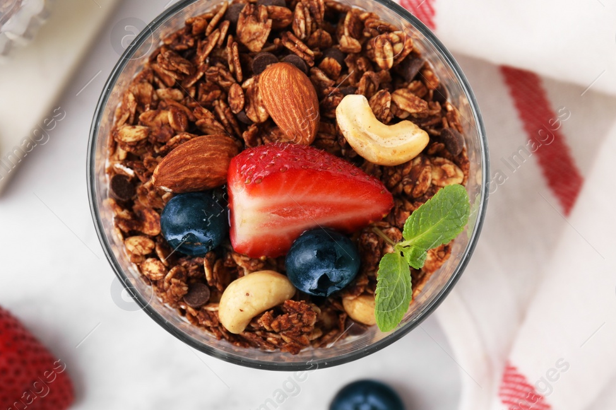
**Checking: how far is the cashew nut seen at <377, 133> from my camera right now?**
I'd estimate 0.230 m.

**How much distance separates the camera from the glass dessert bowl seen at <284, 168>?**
0.227 m.

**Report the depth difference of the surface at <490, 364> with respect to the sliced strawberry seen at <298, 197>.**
0.065 m behind.

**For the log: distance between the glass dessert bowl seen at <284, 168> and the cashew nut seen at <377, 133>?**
Roughly 0.023 m.

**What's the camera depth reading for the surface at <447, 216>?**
Roughly 0.223 m from the viewpoint.

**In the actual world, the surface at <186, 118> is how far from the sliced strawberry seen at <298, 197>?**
Roughly 0.035 m in a straight line.

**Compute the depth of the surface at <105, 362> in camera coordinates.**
I'd estimate 0.311 m.

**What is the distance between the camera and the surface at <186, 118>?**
Estimated at 0.243 m.

